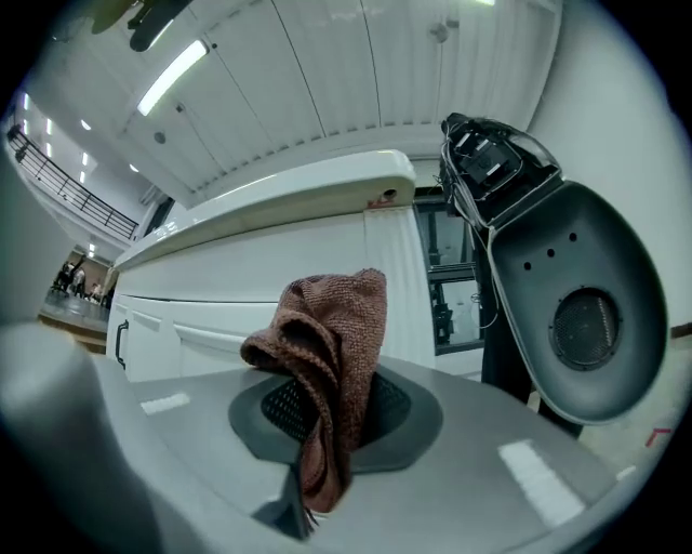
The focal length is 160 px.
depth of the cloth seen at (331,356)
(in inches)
3.0
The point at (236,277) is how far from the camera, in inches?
6.8
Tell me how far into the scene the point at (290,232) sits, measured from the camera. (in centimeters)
17.8
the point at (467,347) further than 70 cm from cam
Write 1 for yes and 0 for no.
1
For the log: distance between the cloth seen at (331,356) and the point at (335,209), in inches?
5.6
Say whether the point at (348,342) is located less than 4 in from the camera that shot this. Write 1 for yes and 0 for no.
1
